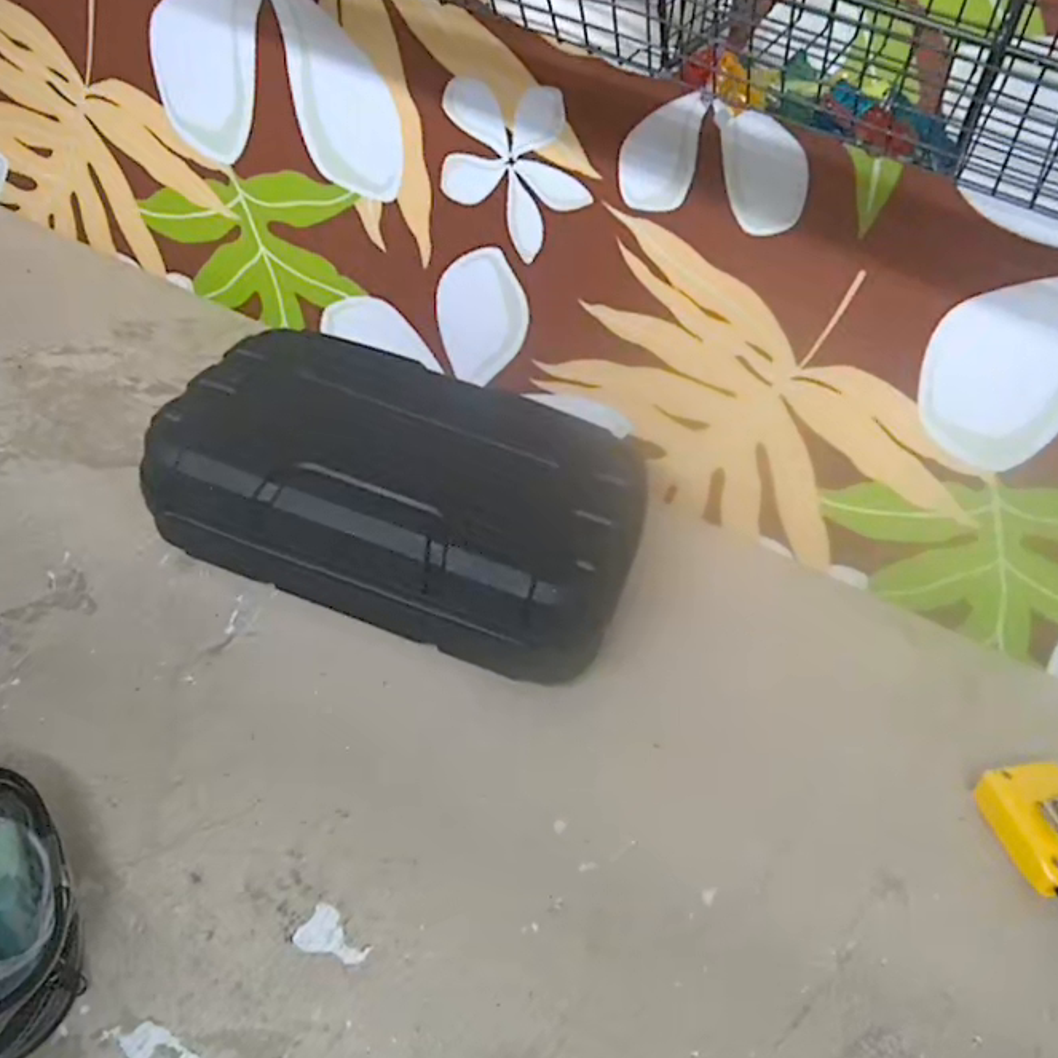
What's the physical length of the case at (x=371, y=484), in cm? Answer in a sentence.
The longest side of the case at (x=371, y=484) is approximately 25 centimetres.
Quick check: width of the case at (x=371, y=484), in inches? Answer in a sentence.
The case at (x=371, y=484) is roughly 5 inches across.
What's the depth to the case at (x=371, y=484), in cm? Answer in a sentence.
Along the camera's viewing axis, the case at (x=371, y=484) is 52 centimetres out.
